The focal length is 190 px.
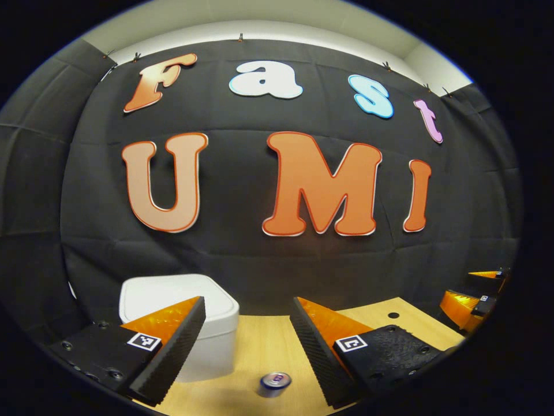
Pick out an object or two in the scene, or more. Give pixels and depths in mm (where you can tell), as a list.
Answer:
- pop can (274,384)
- wooden desktop (270,346): 433 mm
- white garbage bin (218,346): 245 mm

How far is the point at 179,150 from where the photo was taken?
0.445 metres

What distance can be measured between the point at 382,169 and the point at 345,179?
158 millimetres

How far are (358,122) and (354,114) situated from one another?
1.39 inches

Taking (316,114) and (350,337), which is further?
(316,114)

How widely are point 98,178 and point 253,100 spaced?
0.621 metres

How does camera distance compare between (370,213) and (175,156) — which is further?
(370,213)

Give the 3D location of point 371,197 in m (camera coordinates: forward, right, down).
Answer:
(0.527, 0.301, -0.038)

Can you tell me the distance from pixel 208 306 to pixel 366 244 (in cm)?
52.3

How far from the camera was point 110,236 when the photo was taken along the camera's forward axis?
0.443 meters

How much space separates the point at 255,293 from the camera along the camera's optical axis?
22.16 inches

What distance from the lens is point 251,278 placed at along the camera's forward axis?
1.805ft

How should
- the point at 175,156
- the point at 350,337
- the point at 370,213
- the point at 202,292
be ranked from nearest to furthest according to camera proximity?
1. the point at 350,337
2. the point at 202,292
3. the point at 175,156
4. the point at 370,213

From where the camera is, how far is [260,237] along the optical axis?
528 millimetres

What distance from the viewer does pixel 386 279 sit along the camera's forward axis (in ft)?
2.032

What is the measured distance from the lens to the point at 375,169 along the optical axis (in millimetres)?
514

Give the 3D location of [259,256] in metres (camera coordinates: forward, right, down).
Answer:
(0.539, -0.048, 0.167)

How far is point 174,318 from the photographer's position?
8.7 cm
